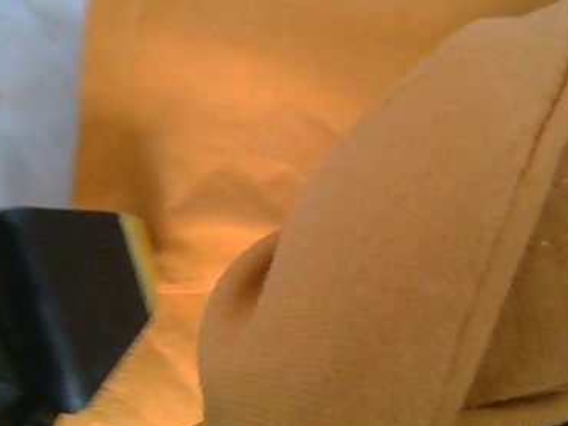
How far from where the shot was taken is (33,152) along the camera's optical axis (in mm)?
241

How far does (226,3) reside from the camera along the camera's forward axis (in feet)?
0.715

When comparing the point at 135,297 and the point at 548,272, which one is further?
the point at 135,297

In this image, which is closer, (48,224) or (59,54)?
(48,224)

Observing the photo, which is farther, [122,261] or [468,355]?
[122,261]

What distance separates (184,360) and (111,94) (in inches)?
4.03

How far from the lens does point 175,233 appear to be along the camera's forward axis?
0.217m

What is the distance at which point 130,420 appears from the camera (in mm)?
229

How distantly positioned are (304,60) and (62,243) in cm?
10.3

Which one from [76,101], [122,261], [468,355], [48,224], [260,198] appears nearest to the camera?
[468,355]

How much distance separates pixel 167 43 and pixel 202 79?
0.064 ft

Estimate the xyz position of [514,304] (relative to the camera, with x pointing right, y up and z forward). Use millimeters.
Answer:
(32, -13, 85)

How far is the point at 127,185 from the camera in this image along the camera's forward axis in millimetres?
223

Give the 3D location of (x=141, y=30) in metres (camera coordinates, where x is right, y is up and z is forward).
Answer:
(-0.053, 0.068, 0.225)

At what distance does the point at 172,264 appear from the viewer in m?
0.218

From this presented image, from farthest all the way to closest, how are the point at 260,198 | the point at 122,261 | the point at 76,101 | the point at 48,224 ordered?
the point at 76,101 → the point at 260,198 → the point at 122,261 → the point at 48,224

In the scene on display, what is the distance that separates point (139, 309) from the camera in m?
0.186

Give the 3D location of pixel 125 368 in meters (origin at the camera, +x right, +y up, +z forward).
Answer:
(-0.059, -0.058, 0.228)

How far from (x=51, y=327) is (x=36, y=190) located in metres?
0.098

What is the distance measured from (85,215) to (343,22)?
4.19 inches

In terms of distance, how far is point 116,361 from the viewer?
0.176 meters

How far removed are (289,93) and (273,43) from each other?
18 mm

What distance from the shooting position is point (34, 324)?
0.522 ft
